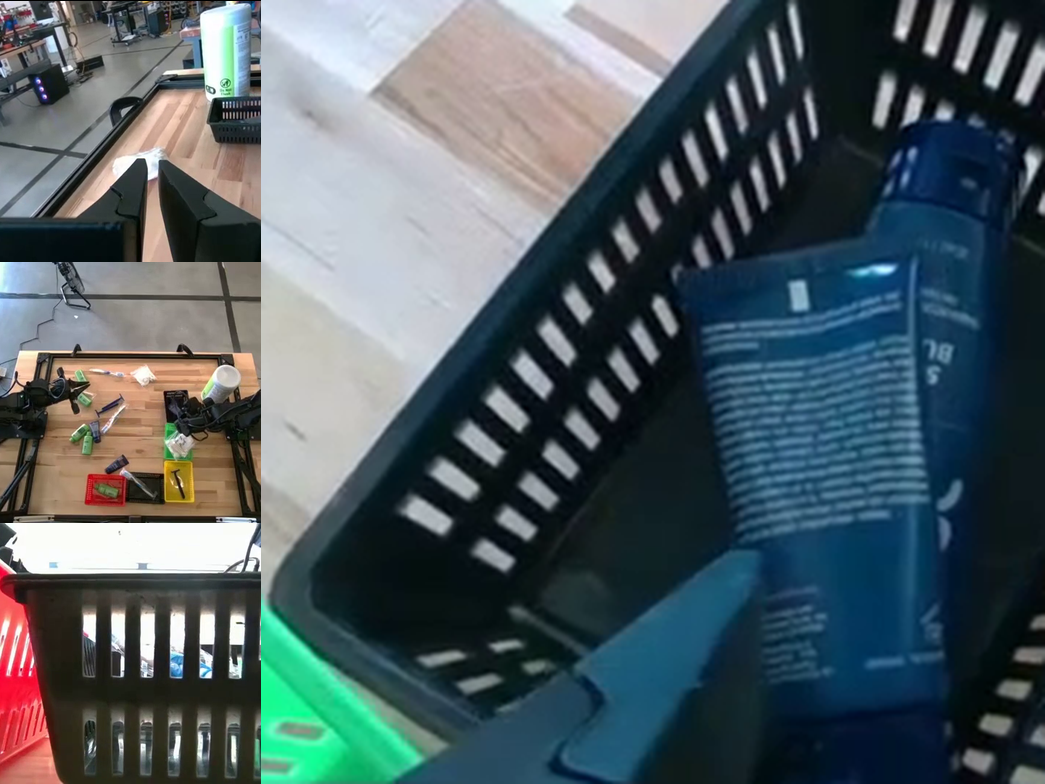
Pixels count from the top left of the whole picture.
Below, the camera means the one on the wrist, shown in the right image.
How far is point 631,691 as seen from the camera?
0.232 feet

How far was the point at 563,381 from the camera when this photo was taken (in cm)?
16.7

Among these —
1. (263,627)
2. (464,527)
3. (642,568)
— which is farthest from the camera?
(642,568)

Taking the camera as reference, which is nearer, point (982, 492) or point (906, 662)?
point (906, 662)

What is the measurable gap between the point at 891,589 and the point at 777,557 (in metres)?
0.020

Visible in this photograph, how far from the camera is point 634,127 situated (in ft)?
0.524

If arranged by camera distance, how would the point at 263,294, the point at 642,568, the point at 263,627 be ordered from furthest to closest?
the point at 263,294 > the point at 642,568 > the point at 263,627

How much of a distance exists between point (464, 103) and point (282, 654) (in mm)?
139

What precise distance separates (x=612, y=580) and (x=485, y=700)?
5.3cm

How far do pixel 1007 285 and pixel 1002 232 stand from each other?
20mm

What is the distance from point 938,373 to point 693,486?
5.4cm

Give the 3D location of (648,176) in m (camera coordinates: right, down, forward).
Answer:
(0.000, -0.036, 0.162)

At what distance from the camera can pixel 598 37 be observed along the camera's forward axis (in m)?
0.233

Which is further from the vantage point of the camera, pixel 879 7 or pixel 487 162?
pixel 487 162

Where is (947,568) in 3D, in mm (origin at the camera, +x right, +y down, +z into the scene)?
(52, 32, 162)

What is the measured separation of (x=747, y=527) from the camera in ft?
0.527

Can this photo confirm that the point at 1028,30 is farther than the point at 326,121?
No

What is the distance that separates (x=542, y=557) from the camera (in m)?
0.186

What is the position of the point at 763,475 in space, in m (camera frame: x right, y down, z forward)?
(0.019, 0.014, 0.161)

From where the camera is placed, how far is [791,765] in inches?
5.76

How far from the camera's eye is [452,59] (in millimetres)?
236

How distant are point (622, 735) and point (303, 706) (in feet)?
0.364

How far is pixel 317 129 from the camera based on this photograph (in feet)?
0.764
